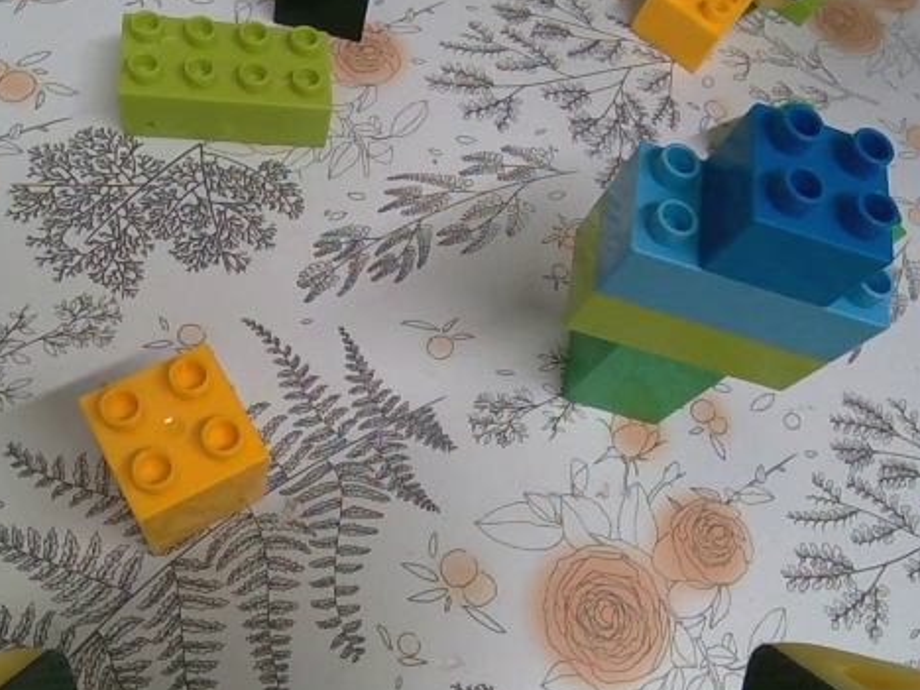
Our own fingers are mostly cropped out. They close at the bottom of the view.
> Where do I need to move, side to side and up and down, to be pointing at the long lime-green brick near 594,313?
Translate 4.7 cm right and 0.9 cm up.
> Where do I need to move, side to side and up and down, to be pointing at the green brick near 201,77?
Translate 6.0 cm left and 6.0 cm up.
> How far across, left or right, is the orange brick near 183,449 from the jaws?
Probably 4.8 cm left.
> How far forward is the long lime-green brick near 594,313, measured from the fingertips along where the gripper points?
The long lime-green brick near 594,313 is 11.0 cm ahead.
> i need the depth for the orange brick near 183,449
I'd estimate 16.8 cm.
